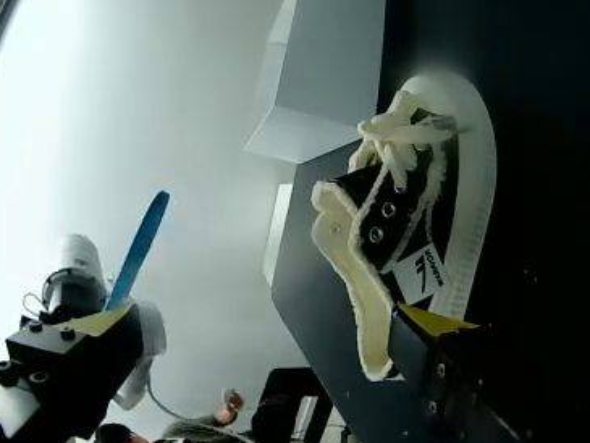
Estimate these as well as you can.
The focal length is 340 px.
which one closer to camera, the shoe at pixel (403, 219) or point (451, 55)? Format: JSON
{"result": "shoe at pixel (403, 219)"}
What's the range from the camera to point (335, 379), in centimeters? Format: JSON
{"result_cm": 41.0}
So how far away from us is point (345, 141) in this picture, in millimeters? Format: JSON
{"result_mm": 513}
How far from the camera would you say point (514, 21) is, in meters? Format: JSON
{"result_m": 0.196}
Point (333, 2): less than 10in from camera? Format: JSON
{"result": false}
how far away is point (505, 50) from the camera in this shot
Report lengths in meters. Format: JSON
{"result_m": 0.211}
